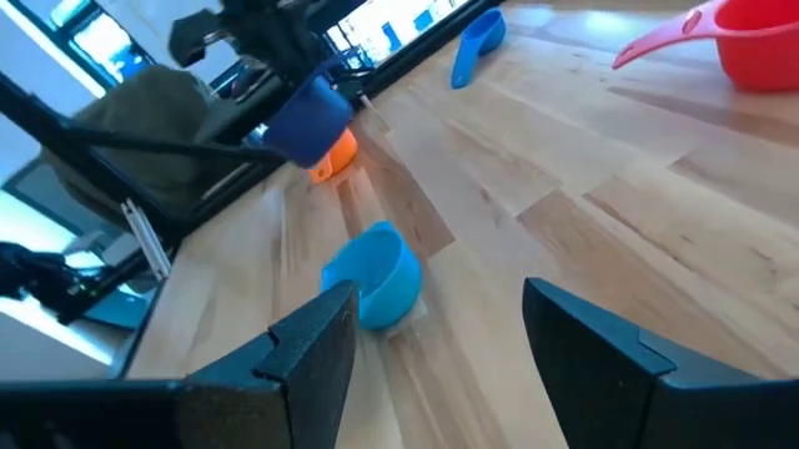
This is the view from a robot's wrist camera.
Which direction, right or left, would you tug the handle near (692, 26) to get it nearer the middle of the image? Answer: Left
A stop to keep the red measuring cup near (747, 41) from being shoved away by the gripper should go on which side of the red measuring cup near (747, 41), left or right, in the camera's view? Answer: Right
